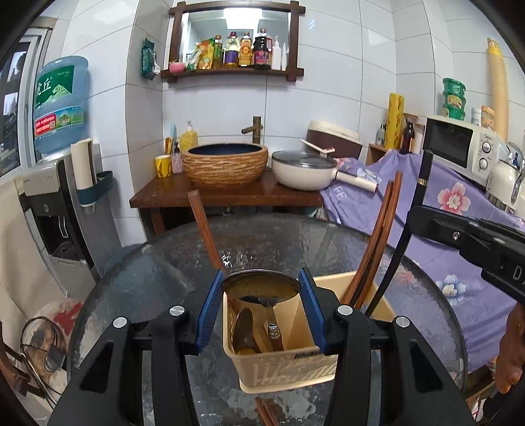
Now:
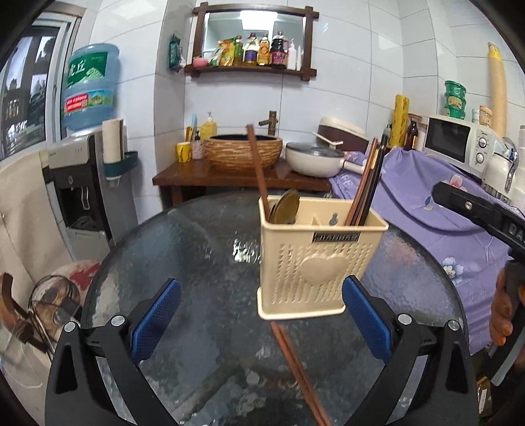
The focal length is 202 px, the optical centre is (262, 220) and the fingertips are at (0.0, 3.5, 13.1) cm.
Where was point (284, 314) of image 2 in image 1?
[269, 387]
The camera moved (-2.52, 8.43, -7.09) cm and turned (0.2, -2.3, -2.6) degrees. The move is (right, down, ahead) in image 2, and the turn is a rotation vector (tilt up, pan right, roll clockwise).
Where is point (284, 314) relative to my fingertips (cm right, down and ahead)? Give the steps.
Same point in image 1: (269, 387)
Lens distortion: too large to triangulate
Depth ≈ 26.1 cm
Right of the camera ≈ 3.2 cm
Down from the camera ≈ 13.2 cm
From the fingertips = (right, down, depth) - fingertips = (3.2, 13.2, 26.1) - (0.0, 3.5, 13.1) = (3.2, 9.7, 13.0) cm
Would the fingertips close on that exact spot? no
